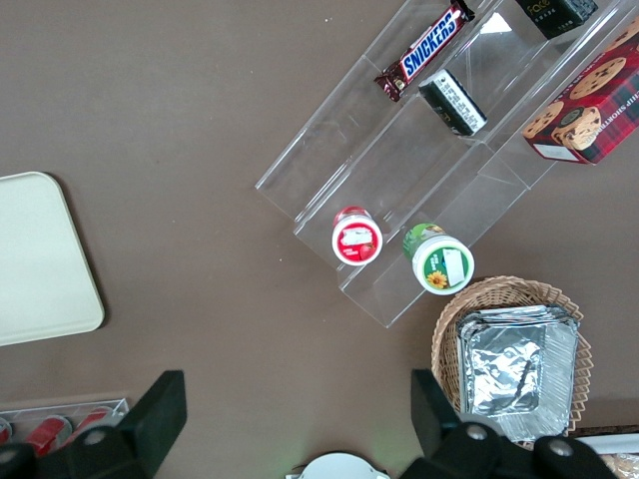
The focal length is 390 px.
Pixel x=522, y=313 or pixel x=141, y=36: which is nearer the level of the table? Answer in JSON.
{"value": "pixel x=141, y=36"}
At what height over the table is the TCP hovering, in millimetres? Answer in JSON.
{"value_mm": 442}
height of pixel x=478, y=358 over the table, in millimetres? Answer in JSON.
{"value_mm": 65}
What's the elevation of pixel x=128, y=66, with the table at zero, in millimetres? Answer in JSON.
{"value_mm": 0}
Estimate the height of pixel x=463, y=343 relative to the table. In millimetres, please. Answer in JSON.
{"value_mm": 80}
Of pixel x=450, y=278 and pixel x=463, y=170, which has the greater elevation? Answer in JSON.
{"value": "pixel x=450, y=278"}
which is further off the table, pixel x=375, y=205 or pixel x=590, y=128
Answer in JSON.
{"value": "pixel x=590, y=128"}
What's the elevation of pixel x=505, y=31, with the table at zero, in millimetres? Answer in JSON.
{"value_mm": 50}
